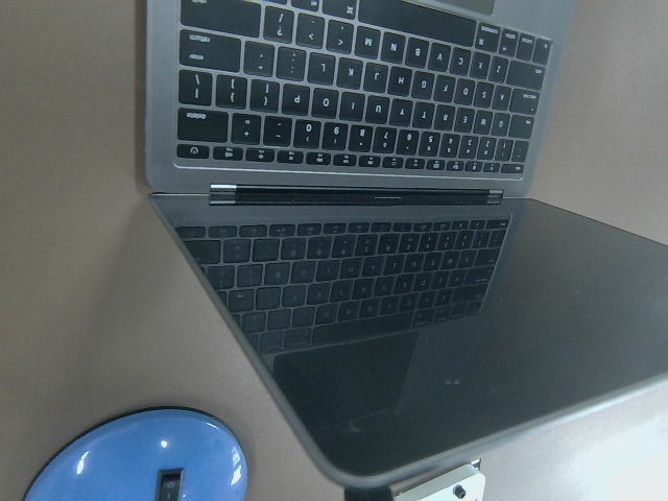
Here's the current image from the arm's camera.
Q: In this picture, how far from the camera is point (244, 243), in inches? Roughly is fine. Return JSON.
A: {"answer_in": 8}
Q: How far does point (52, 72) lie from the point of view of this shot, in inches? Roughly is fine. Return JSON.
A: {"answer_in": 9}
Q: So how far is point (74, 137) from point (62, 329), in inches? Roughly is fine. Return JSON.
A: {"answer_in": 4}
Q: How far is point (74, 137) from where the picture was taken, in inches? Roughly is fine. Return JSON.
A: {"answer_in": 9}
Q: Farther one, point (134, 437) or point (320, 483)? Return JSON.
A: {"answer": "point (320, 483)"}
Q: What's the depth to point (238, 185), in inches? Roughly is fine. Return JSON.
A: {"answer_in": 11}
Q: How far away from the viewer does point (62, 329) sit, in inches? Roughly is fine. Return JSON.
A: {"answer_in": 10}
